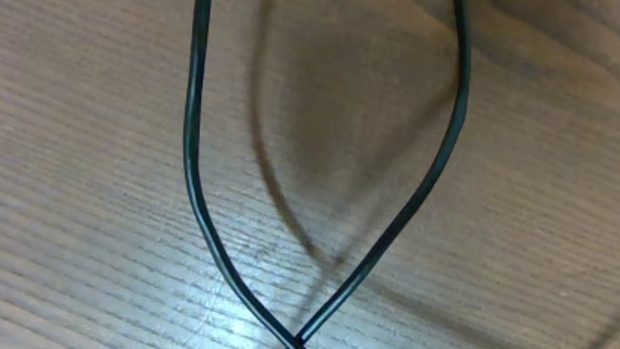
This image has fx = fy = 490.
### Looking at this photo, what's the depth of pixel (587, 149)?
Roughly 0.20 m.

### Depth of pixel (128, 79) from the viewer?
Roughly 0.21 m.

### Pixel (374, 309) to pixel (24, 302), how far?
Roughly 0.15 m.

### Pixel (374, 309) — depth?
Roughly 0.21 m.

